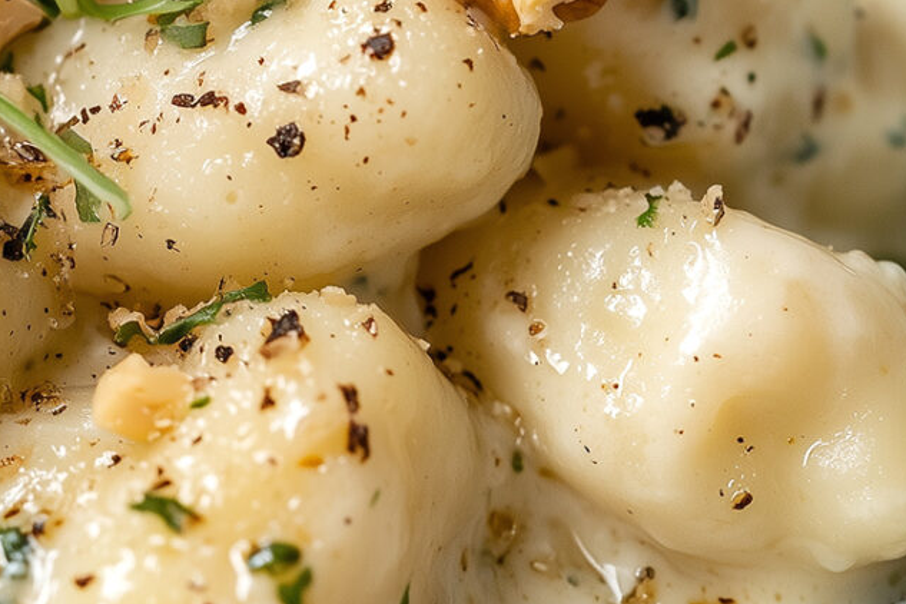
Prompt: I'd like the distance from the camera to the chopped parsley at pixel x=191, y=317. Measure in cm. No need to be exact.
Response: 15 cm

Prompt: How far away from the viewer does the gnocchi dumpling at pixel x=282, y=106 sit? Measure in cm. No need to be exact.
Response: 14 cm

